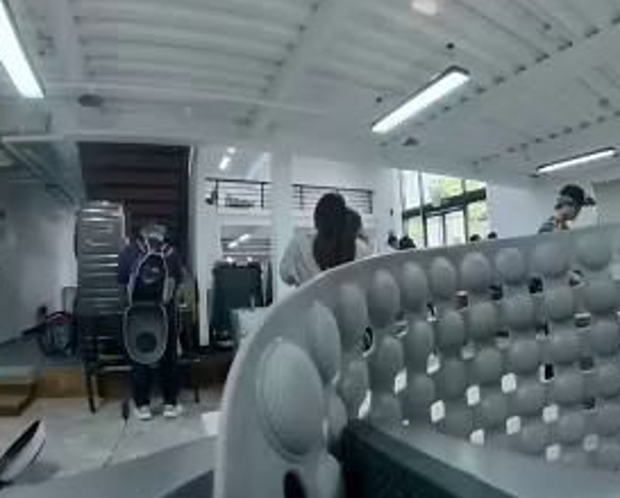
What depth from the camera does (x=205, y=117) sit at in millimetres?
3539

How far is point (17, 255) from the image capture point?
12.700 feet

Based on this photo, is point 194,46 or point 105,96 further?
point 105,96

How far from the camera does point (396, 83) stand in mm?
3026

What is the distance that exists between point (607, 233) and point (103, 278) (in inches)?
154.69

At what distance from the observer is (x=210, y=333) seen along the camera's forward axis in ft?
12.399

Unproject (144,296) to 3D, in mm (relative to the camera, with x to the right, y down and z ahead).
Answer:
(-1220, 349, 2406)

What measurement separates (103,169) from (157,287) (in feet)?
7.468

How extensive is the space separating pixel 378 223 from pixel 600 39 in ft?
10.957

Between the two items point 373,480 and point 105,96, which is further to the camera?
point 105,96

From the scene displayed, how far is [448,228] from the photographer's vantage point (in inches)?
190.41

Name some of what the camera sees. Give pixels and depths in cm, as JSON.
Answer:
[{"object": "mat", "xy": [562, 344], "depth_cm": 17.4}]

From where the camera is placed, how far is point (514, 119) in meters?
3.623

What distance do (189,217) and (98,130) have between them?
1434mm

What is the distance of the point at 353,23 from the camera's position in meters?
2.238

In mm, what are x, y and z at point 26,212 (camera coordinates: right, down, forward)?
(-3905, -496, 4023)

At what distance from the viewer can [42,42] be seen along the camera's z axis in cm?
194.9

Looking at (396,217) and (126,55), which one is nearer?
(126,55)
